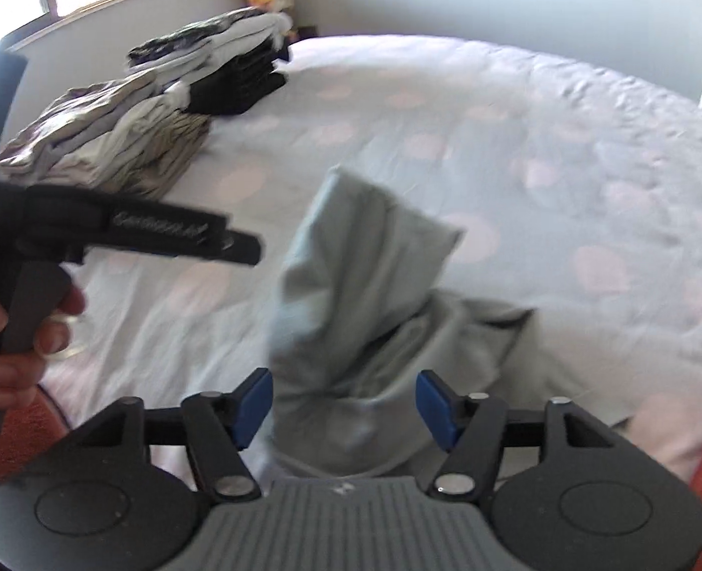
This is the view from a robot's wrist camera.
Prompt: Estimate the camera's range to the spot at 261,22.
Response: About 64.5 cm

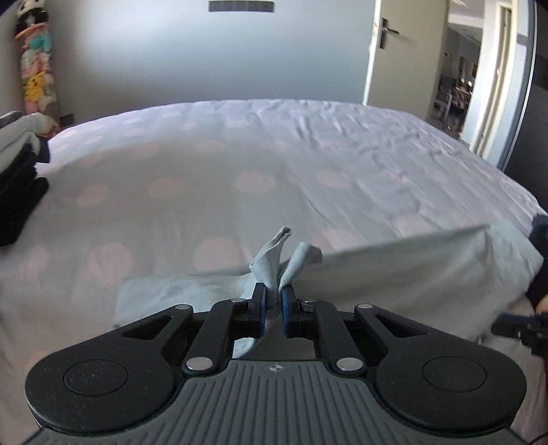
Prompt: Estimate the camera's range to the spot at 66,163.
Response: About 47.2 cm

